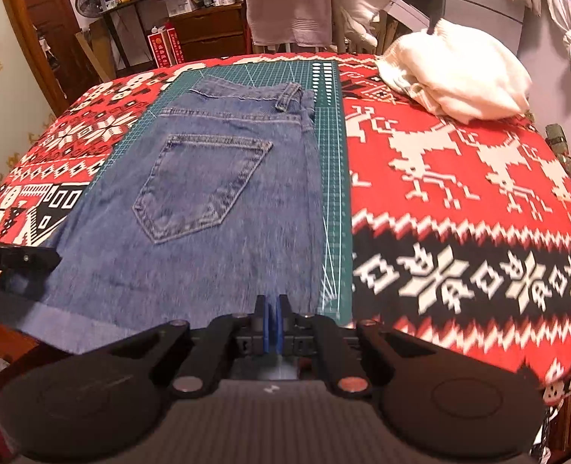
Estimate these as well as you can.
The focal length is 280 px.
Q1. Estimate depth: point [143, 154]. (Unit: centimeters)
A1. 27.9 centimeters

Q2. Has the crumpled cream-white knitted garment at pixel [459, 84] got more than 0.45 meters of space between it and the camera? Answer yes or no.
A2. No

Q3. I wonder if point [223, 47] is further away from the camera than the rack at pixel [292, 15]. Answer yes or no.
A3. Yes

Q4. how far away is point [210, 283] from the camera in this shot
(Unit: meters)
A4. 0.186 meters

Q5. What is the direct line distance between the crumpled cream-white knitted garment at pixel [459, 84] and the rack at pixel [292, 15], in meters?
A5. 0.721 meters

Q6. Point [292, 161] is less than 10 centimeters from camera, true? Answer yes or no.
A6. No

